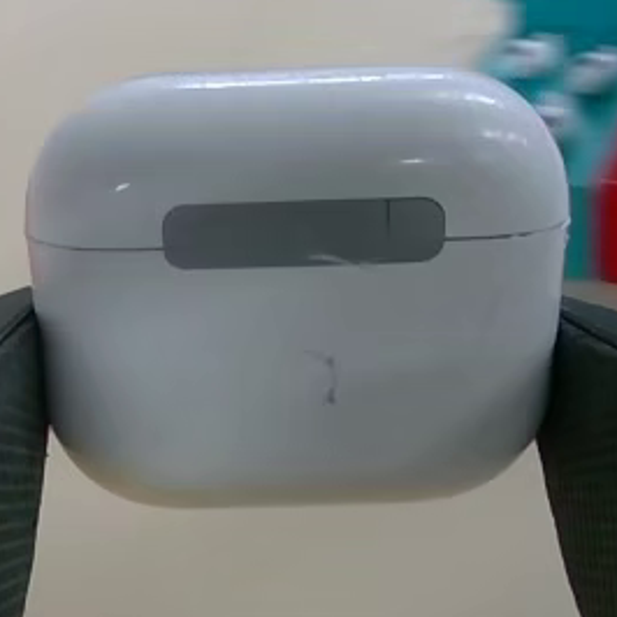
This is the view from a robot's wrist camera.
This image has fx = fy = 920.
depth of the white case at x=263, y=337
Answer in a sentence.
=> The white case at x=263, y=337 lies at roughly 8.8 cm from the camera.
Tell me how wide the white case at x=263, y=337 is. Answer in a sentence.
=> Edge to edge, the white case at x=263, y=337 spans 5.0 cm.
